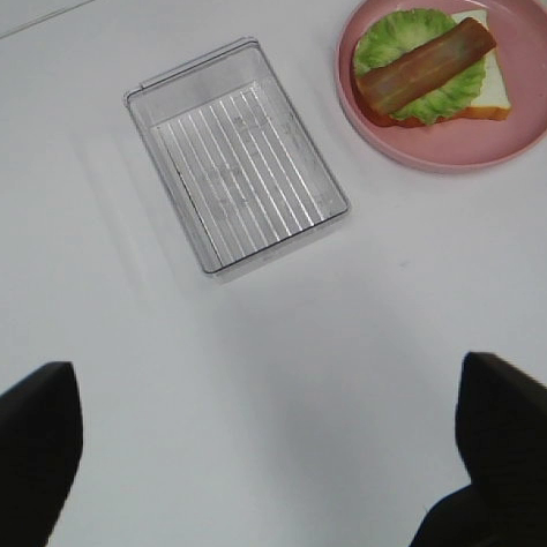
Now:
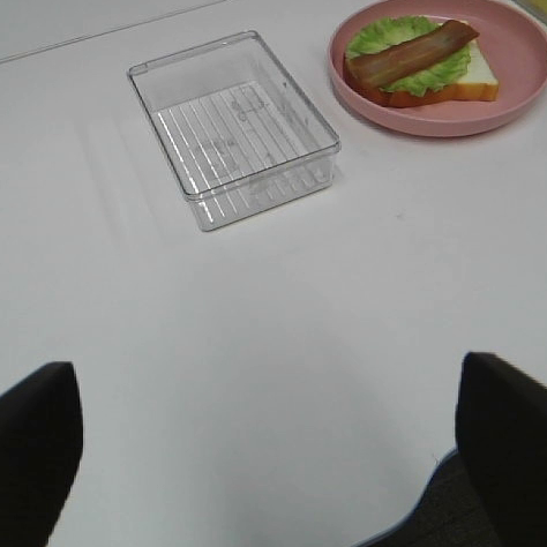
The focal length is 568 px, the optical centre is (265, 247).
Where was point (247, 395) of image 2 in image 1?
[270, 458]
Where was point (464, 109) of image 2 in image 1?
[473, 130]
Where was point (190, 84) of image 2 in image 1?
[190, 96]
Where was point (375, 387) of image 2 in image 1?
[379, 450]
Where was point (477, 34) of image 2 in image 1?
[493, 43]
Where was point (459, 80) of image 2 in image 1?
[472, 103]
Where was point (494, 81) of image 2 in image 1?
[507, 104]
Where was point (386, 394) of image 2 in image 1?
[387, 456]
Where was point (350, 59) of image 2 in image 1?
[358, 74]
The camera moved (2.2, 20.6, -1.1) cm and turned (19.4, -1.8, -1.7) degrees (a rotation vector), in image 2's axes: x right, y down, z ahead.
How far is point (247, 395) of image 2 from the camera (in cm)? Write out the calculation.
In image 1: (270, 458)
Lens distortion: small
Corrected for the turn = (270, 458) rotated by (-19.4, 1.8, 1.7) degrees = (280, 721)
Disparity in y = 721 - 395 = 326 px
Pixels from centre = 721 - 247 = 474 px
Depth = (focal length × move down - pixels from centre × move ahead) / disparity = (568 × 20.6 - 474 × (-1.1)) / 326 = (11700.8 - (-521.4)) / 326 = 12222.2 / 326 = 37.5 cm
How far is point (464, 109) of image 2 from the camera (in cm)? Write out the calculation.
In image 1: (473, 130)
Lens distortion: small
Corrected for the turn = (473, 130) rotated by (-19.4, 1.8, 1.7) degrees = (492, 331)
Disparity in y = 331 - 109 = 222 px
Pixels from centre = 331 - 247 = 84 px
Depth = (focal length × move down - pixels from centre × move ahead) / disparity = (568 × 20.6 - 84 × (-1.1)) / 222 = (11700.8 - (-92.4)) / 222 = 11793.2 / 222 = 53.1 cm
